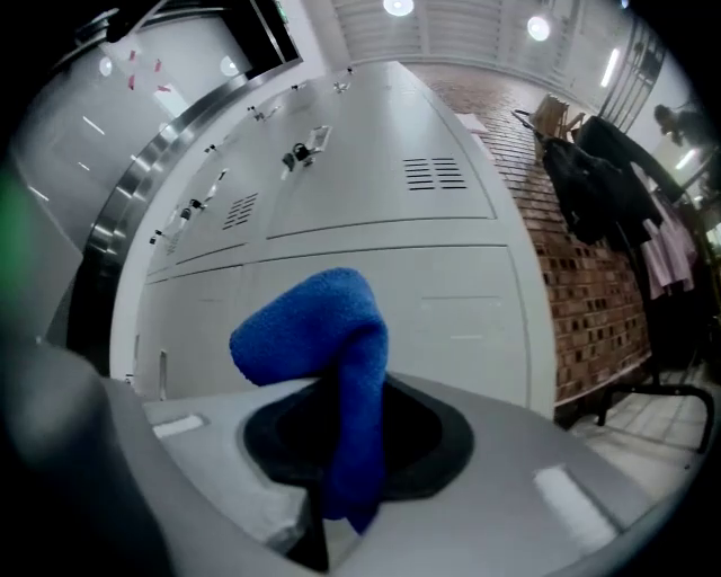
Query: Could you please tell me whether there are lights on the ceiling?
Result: Yes, there are.
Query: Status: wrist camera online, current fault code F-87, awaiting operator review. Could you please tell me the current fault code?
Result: The current fault code is F-87.
Query: Looking at this photo, is the door at x=441, y=282 or the spot at x=379, y=326 farther from where the picture was taken?
Result: The door at x=441, y=282
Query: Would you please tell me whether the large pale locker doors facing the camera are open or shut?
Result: The large pale locker doors are shut.
Query: Can you tell how far the cloth at x=328, y=337 is from the camera? Report lengths in cm.
Result: 8.6 centimeters
Query: Estimate the true distance between the spot at x=386, y=277 and the door at x=441, y=282. Report lengths in cm.
Result: 4.5 centimeters
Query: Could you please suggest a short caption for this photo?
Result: Gripper holding cloth near lockers
